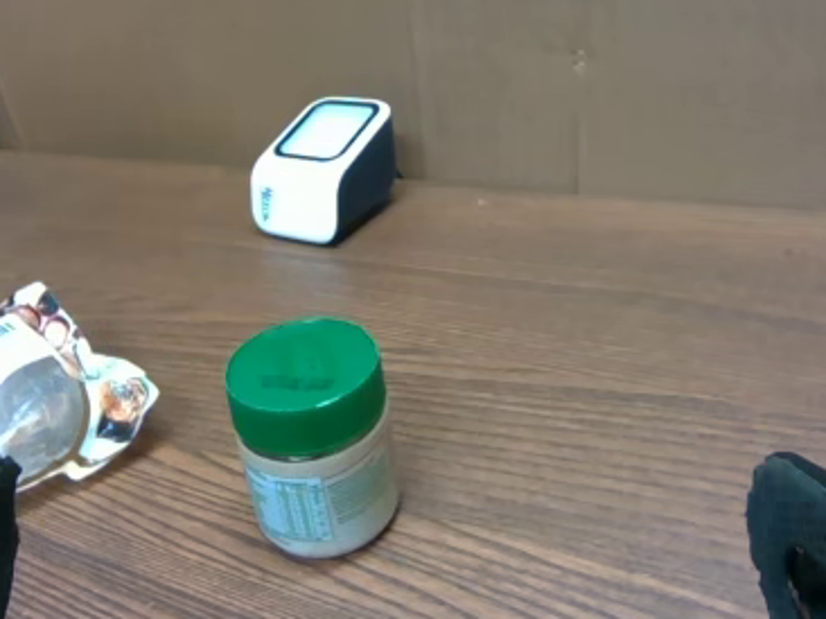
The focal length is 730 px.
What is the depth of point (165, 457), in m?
0.389
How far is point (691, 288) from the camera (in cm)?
48.6
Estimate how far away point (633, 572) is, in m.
0.296
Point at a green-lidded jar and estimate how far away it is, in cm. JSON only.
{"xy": [303, 371], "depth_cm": 30.5}
